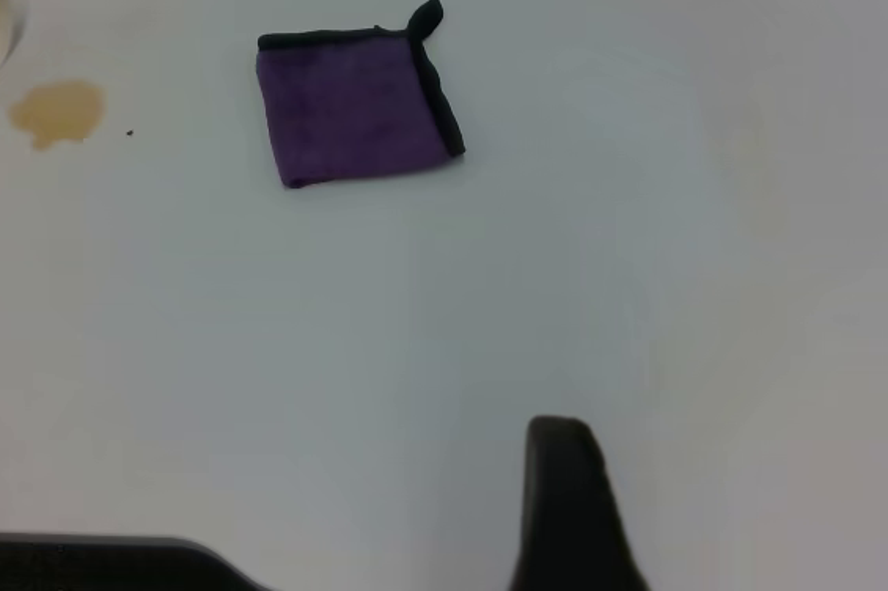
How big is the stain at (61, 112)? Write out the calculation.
Real size ≈ 5.6 cm
Edges: (12, 123), (105, 103)
Apparent size = √((105 − 12)² + (123 − 103)²) = 95 px
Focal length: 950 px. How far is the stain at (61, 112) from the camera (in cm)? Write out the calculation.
Depth = focal length × real size ÷ apparent size = 950 × 5.6 ÷ 95 = 56.0 cm
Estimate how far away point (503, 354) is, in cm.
51.0
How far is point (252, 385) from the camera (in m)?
0.500
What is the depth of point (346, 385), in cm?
50.0
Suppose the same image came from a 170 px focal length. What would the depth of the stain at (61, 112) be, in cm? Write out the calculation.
Depth = focal length × real size ÷ apparent size = 170 × 5.6 ÷ 95 = 10.0 cm
